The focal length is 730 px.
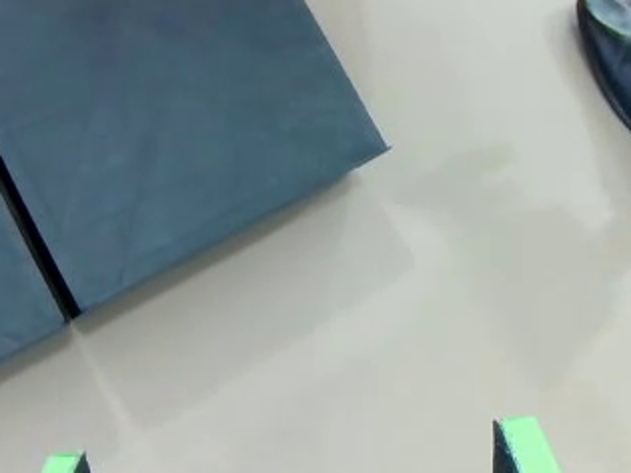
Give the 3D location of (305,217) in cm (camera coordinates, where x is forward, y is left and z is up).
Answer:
(49.3, 0.7, 1.3)

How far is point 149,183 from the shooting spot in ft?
1.32

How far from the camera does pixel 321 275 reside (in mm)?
478

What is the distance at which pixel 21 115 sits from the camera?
1.251 ft

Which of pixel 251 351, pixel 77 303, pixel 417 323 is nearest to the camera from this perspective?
pixel 77 303

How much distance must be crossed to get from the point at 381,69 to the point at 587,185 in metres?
0.19

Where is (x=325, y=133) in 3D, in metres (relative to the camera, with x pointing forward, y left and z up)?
(0.443, -0.006, 0.063)

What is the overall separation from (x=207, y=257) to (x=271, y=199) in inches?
2.77

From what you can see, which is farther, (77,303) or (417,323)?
(417,323)

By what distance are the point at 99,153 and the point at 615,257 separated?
388mm

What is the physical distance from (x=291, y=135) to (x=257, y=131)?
21mm

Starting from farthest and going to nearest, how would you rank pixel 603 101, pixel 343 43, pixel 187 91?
1. pixel 603 101
2. pixel 343 43
3. pixel 187 91

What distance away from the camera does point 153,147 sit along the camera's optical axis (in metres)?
0.41

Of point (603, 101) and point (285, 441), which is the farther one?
point (603, 101)

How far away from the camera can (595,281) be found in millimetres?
522

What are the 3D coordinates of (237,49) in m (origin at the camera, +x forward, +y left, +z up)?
(0.433, 0.047, 0.115)

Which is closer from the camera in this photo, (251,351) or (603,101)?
(251,351)

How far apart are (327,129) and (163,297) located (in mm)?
147

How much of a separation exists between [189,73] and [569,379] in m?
0.33

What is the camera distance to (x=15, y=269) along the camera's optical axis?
36.7 cm

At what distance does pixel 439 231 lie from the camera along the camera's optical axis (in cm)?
51.0

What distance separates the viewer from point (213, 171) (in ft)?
1.36

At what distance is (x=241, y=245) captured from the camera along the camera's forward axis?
1.557ft
